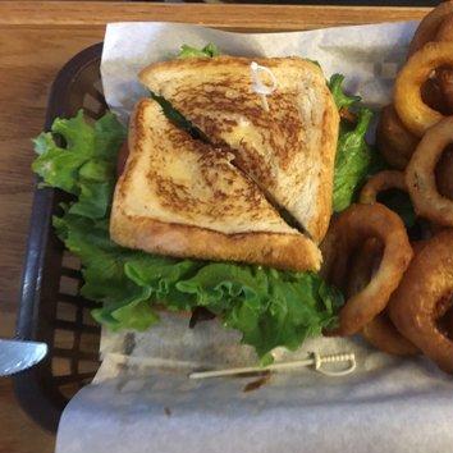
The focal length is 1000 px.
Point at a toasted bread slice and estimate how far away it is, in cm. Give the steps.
Pixel: (197, 201)
Edges: (128, 160), (317, 268)
Apparent size = √((317 - 128)² + (268 - 160)²) = 218 px
Physical size ≈ 11.5 cm
Distance from the camera = focal length · physical size / apparent size = 1000 · 11.5 / 218 = 52.8 cm
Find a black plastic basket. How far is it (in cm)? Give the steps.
Pixel: (56, 270)
Edges: (45, 428), (76, 55)
Apparent size = √((76 - 45)² + (428 - 55)²) = 374 px
Physical size ≈ 19.7 cm
Distance from the camera = focal length · physical size / apparent size = 1000 · 19.7 / 374 = 52.7 cm
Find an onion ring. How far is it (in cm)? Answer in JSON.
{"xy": [437, 296], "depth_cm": 51.5}
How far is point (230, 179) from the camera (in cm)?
53.5
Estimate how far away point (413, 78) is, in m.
0.545
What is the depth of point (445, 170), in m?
0.552
